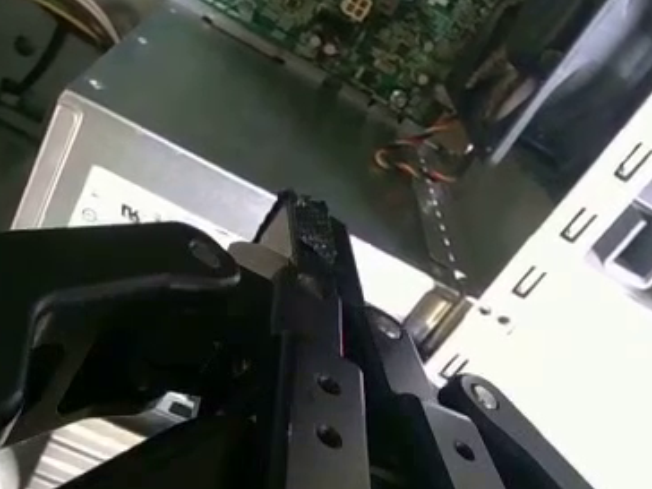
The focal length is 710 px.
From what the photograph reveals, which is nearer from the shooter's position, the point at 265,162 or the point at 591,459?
the point at 265,162

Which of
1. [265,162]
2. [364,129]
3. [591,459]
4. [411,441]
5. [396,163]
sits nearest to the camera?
[411,441]

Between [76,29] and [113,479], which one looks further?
[76,29]

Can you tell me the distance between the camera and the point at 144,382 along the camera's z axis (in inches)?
4.01

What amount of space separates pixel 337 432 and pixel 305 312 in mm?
32

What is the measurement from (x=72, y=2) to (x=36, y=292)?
284mm

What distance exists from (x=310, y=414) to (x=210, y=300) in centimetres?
2.9

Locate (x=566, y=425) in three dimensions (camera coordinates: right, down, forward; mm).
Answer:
(157, 118, 467)

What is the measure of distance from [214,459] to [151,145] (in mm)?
148

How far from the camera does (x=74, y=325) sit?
0.087 m

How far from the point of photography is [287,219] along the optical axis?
14.7 cm

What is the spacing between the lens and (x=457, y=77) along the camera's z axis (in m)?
0.283

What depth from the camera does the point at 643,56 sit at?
0.198 meters

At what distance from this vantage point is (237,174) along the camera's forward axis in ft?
0.715

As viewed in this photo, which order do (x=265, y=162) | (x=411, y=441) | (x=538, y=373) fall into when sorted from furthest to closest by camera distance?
(x=538, y=373), (x=265, y=162), (x=411, y=441)

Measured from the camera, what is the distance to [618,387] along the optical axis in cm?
45.3

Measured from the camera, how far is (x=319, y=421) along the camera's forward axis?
0.273 ft

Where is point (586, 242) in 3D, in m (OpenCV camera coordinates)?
(0.075, 0.000, 0.209)

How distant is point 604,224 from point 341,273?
104 mm

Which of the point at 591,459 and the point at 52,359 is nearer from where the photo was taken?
the point at 52,359

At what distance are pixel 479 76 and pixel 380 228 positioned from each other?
0.070 metres

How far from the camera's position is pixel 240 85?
289mm

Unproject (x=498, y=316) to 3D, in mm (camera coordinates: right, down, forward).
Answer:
(53, 22, 221)
